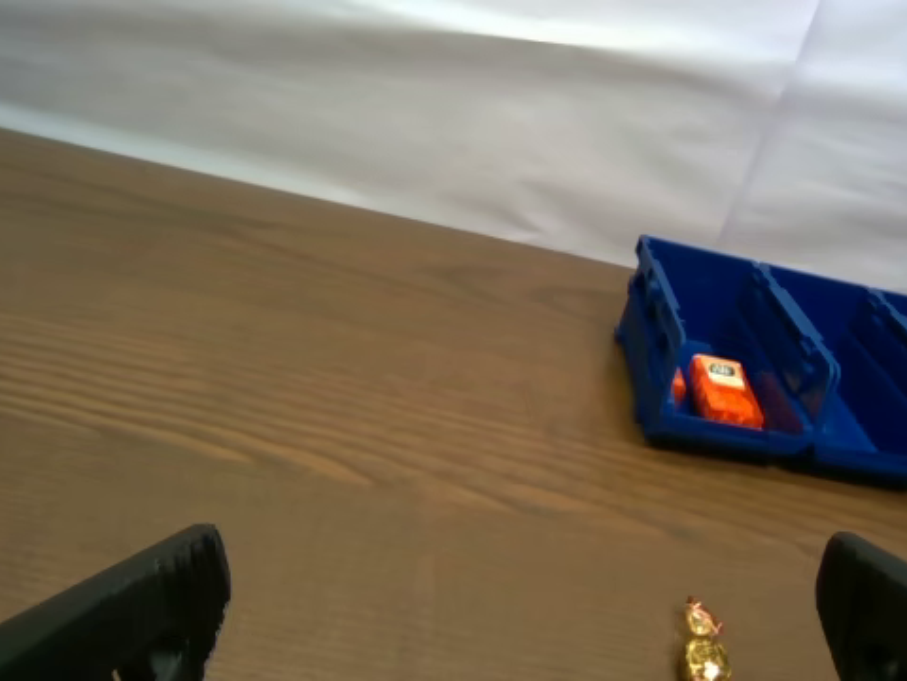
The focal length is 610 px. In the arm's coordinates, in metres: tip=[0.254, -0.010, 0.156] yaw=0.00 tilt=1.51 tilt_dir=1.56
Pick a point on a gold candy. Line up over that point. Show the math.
Gold candy: pixel (698, 653)
Going straight down, the gripper lands: below the picture
Error right in the picture ≈ 0.113 m
Error up in the picture ≈ 0.100 m
Picture right, in the arm's axes = (cos(yaw), sin(yaw)) = (cos(0.00), sin(0.00)) = (1.000, 0.000)
Picture up, in the arm's axes = (-sin(yaw), cos(yaw)) = (0.000, 1.000)
Move = error right * picture right + error up * picture up = 0.113 * (1.000, 0.000) + 0.100 * (0.000, 1.000) = (0.113, 0.100) m
Goal = tip + move = (0.254, -0.010) + (0.113, 0.100) = (0.367, 0.090) m
Length of the move = sqrt(0.113^2 + 0.100^2) = 0.151 m
Lined up before moving (within 0.02 m)? 0.151 >= 0.02, so no
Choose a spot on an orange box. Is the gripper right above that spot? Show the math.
Orange box: pixel (726, 403)
Going straight down, the gripper lands: below the picture
Error right in the picture ≈ 0.155 m
Error up in the picture ≈ 0.264 m
Picture right, in the arm's axes = (cos(yaw), sin(yaw)) = (cos(0.00), sin(0.00)) = (1.000, 0.000)
Picture up, in the arm's axes = (-sin(yaw), cos(yaw)) = (0.000, 1.000)
Move = error right * picture right + error up * picture up = 0.155 * (1.000, 0.000) + 0.264 * (0.000, 1.000) = (0.155, 0.264) m
Goal = tip + move = (0.254, -0.010) + (0.155, 0.264) = (0.409, 0.254) m
Length of the move = sqrt(0.155^2 + 0.264^2) = 0.306 m
Lined up (within 0.02 m)? 0.306 >= 0.02, so no
